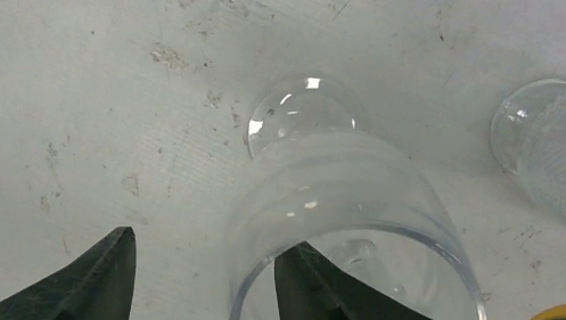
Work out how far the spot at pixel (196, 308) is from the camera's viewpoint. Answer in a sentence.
In this image, the depth of the spot at pixel (196, 308) is roughly 31.7 centimeters.
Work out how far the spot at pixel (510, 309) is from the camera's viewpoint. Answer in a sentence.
In this image, the depth of the spot at pixel (510, 309) is roughly 32.0 centimeters.
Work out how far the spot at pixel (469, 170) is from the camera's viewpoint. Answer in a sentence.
In this image, the depth of the spot at pixel (469, 170) is roughly 29.5 centimeters.
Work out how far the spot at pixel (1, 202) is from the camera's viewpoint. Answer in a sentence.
In this image, the depth of the spot at pixel (1, 202) is roughly 29.4 centimeters.
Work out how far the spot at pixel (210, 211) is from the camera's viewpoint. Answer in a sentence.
In this image, the depth of the spot at pixel (210, 211) is roughly 29.9 centimeters.
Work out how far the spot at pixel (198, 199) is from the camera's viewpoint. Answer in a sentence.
In this image, the depth of the spot at pixel (198, 199) is roughly 29.7 centimeters.
